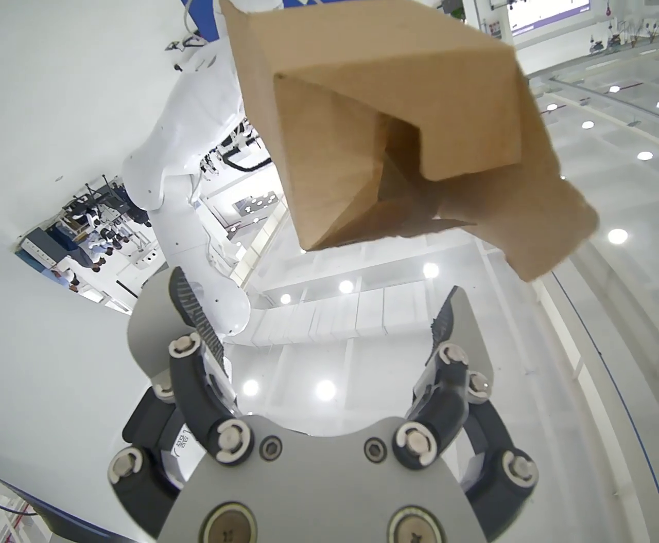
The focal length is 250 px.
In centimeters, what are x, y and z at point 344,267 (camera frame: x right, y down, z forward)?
(66.2, -29.9, 705.0)

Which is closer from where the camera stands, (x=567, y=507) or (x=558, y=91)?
(x=567, y=507)

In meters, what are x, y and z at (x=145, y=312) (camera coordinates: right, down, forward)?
(-0.062, 0.012, 0.085)

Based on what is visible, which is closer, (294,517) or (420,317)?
(294,517)

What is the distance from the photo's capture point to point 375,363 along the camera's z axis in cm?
560.1

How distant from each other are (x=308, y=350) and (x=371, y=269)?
2.743m

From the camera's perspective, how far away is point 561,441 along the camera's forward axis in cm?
351.2

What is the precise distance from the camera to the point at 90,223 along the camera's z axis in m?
4.565

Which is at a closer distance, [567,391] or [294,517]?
[294,517]

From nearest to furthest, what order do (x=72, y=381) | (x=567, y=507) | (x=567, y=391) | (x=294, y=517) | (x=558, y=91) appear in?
(x=294, y=517), (x=72, y=381), (x=567, y=507), (x=567, y=391), (x=558, y=91)

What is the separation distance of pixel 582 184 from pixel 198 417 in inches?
267.98

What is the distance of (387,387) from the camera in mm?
5208

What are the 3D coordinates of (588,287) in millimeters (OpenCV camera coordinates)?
(4468, 147, 3801)

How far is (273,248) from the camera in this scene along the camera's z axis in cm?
878.0

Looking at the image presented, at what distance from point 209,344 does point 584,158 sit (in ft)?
23.884

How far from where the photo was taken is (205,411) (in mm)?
68

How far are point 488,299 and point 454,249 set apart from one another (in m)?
1.551

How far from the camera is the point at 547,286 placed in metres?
4.100

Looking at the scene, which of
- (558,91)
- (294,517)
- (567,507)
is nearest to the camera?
(294,517)

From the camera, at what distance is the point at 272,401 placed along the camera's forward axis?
5737 millimetres

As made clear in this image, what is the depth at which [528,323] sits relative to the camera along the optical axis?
465.0 cm

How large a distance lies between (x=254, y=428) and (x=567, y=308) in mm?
5557

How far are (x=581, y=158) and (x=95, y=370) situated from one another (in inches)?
291.47
